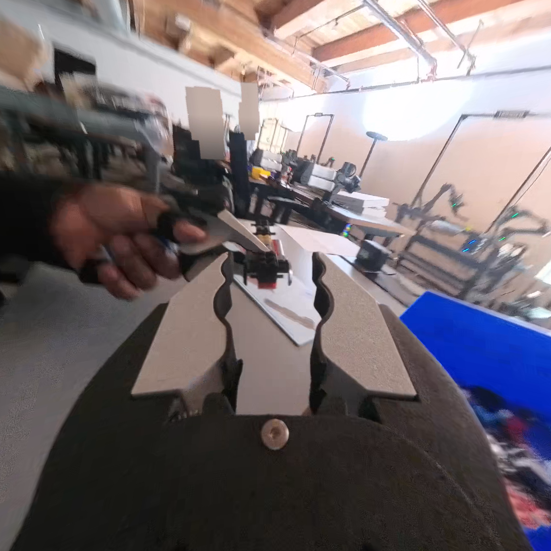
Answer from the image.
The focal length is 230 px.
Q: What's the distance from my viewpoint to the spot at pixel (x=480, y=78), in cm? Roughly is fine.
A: 311 cm
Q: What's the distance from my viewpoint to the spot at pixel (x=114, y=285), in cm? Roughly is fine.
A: 20 cm
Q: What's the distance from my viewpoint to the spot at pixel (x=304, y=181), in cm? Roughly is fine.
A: 128 cm
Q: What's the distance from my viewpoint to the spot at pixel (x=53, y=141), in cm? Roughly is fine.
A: 203 cm
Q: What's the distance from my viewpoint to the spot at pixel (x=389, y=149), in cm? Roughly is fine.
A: 422 cm
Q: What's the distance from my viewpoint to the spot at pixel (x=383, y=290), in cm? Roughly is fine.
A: 53 cm
